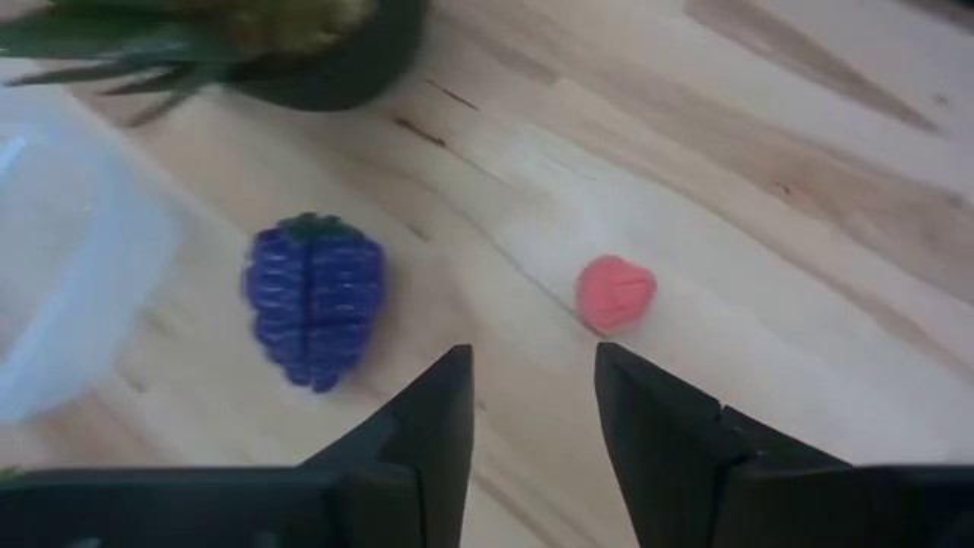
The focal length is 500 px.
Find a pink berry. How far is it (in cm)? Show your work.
Pixel: (615, 293)
Endpoints: (577, 277), (645, 311)
Size in the image = sqrt((645 - 577)**2 + (311 - 277)**2) = 76 px
Physical size ~ 2.7 cm
Depth = focal length * physical size / size in the image = 500 * 2.7 / 76 = 17.8 cm
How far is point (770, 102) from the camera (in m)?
0.187
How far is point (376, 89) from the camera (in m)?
0.203
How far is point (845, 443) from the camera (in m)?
0.164
